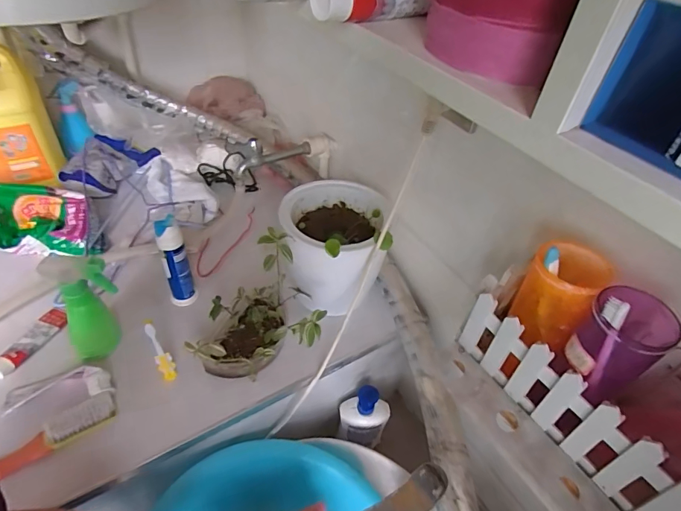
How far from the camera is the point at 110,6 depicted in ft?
1.673

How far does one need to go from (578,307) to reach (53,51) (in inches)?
39.43

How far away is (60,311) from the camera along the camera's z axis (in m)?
0.672

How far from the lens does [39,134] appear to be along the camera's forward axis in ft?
2.711

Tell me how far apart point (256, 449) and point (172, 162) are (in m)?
0.716

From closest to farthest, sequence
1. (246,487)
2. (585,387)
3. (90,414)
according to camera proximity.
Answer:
(585,387), (90,414), (246,487)

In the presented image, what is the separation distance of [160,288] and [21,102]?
439mm

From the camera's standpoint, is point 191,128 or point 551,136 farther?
point 191,128

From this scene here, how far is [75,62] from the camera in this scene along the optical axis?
2.784 ft

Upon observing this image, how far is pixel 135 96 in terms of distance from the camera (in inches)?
37.03

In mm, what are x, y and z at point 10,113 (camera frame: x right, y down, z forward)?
(-606, -260, 767)

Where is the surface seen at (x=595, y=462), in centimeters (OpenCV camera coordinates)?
(24.1, 19.5, 39.4)

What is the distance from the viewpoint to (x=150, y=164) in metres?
0.988

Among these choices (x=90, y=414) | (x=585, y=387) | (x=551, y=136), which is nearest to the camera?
(x=551, y=136)

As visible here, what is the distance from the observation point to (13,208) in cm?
78.5

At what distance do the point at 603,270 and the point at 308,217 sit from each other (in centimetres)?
44.4

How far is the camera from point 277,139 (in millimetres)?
1032

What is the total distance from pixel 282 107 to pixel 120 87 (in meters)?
0.393

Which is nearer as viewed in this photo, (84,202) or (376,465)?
(376,465)

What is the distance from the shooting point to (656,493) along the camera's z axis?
353 mm

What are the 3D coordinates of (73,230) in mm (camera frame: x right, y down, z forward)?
(-498, -47, 779)

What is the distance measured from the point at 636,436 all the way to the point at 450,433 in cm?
28.3

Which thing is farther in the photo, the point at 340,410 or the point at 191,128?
the point at 191,128
